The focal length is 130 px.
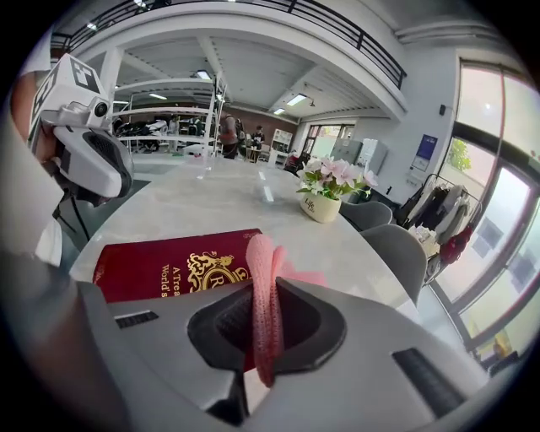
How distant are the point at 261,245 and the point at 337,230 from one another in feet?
1.09

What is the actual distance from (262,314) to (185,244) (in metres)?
0.12

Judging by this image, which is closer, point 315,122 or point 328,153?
point 328,153

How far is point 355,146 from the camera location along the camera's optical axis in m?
2.44

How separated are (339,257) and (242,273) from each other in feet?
0.76

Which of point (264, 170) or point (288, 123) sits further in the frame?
point (288, 123)

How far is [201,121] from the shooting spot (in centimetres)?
335.0

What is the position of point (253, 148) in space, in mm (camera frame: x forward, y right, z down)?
(3799, -609, -2165)

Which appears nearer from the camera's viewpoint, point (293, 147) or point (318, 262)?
point (318, 262)

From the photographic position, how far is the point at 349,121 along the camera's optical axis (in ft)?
9.88

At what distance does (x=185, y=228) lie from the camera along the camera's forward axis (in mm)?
216

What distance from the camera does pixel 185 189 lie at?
333 mm

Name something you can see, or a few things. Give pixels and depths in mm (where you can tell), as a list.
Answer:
- cloth (264,286)
- book (160,267): 105 mm

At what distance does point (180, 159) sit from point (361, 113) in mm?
4380

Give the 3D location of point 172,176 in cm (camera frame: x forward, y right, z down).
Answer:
(37.9, -35.9, -13.9)

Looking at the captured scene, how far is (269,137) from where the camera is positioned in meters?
5.28

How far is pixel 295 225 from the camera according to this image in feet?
1.08

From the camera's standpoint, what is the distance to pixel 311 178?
359 millimetres
